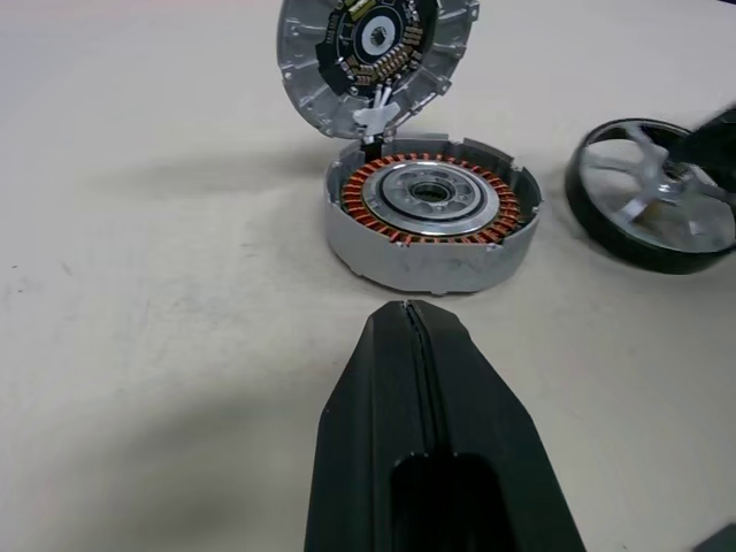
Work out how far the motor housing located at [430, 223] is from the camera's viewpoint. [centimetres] Maybe 17.9 centimetres.
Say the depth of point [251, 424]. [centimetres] 13.7 centimetres, roughly.
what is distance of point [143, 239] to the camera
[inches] Roughly 7.9 inches.
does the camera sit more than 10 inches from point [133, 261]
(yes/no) no
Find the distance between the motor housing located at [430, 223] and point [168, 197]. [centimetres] Looks like 13.5 centimetres.
